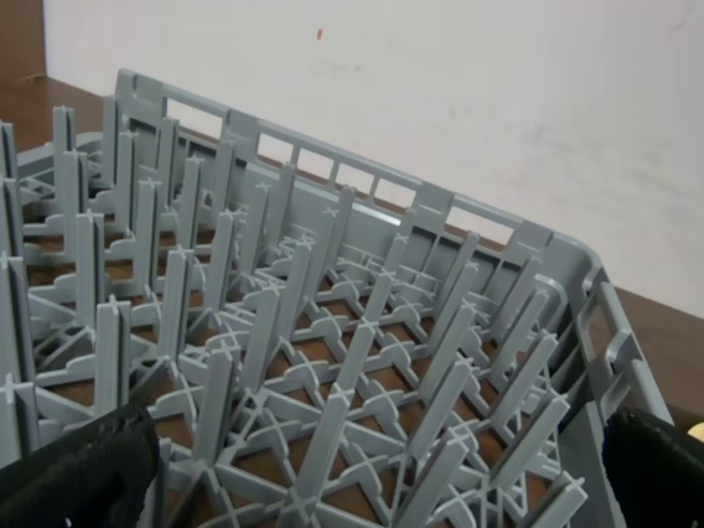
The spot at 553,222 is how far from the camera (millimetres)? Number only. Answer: 580
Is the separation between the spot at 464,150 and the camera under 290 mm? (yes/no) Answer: no
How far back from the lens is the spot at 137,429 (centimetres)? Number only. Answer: 9.1
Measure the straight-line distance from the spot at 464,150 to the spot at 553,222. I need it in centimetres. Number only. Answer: 14.5
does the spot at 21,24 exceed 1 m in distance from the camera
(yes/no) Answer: no
